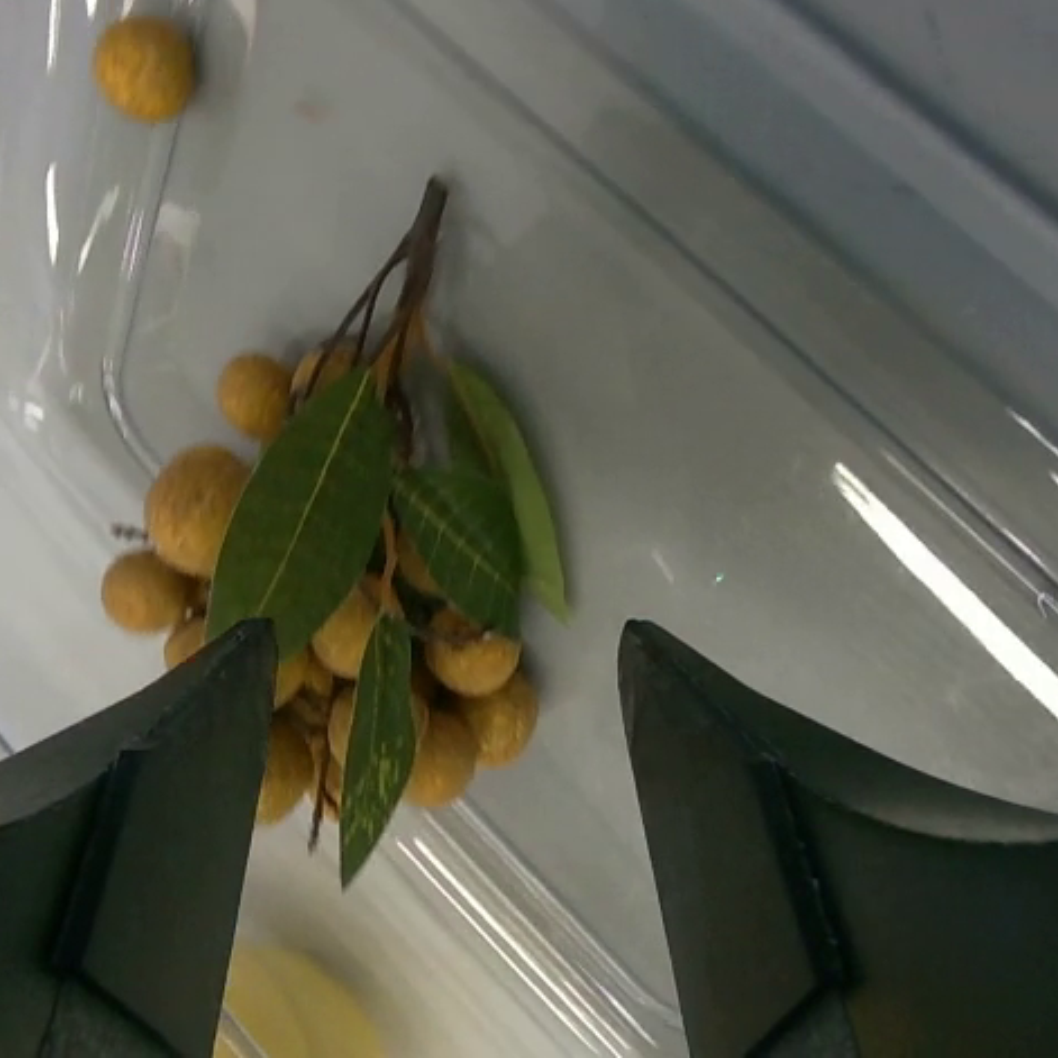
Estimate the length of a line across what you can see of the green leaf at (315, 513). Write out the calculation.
True span ≈ 2.8 cm
Endpoints: (246, 486), (376, 538)
Span in the image = √((376 - 246)² + (538 - 486)²) = 140 px
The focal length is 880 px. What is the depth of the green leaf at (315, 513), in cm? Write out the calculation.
Distance from the camera = focal length × true span / span in the image = 880 × 2.8 / 140 = 17.6 cm
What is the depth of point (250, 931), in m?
0.447
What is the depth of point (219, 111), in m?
0.229
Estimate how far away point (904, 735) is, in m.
0.188
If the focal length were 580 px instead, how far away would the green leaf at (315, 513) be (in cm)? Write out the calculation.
Distance from the camera = focal length × true span / span in the image = 580 × 2.8 / 140 = 11.6 cm
